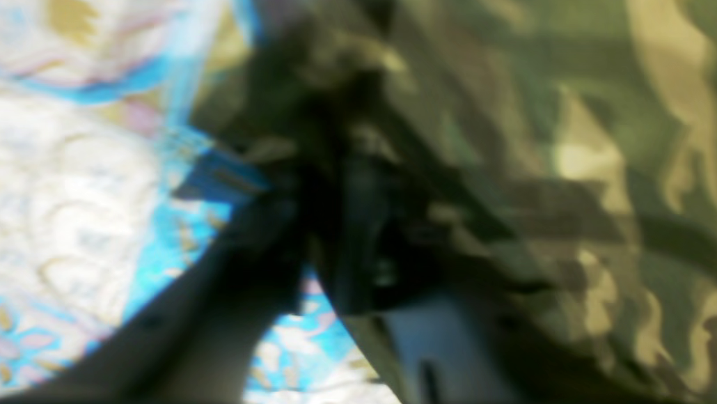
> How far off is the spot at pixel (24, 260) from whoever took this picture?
It's about 101 millimetres away.
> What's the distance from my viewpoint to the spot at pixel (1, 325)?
Approximately 110 millimetres.
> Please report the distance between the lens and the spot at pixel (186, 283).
Around 70 millimetres.
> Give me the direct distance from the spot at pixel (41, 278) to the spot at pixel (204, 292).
I get 73 millimetres.
